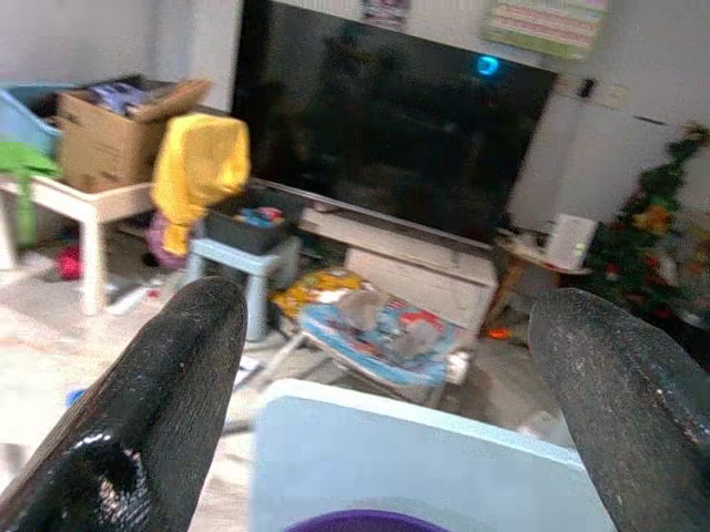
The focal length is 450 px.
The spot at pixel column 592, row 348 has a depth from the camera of 7.9 centimeters.
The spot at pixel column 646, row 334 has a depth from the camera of 7.4 centimeters.
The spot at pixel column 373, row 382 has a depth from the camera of 137.1 centimeters.
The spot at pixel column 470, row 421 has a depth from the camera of 44.2 centimeters.
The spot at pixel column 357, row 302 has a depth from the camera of 131.5 centimeters.
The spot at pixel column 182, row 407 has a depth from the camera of 6.6 centimeters.
